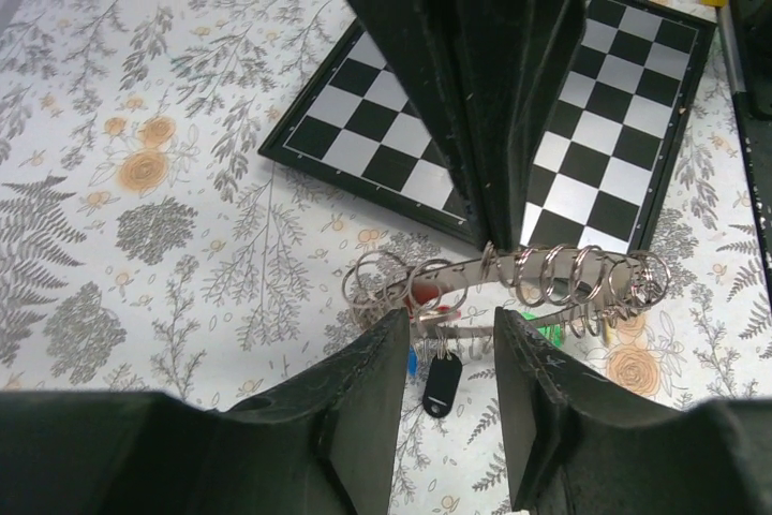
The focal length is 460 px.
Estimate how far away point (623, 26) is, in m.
0.440
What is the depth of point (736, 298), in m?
0.361
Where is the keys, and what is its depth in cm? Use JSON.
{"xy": [441, 385], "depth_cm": 32.2}
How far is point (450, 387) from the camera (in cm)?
32.2
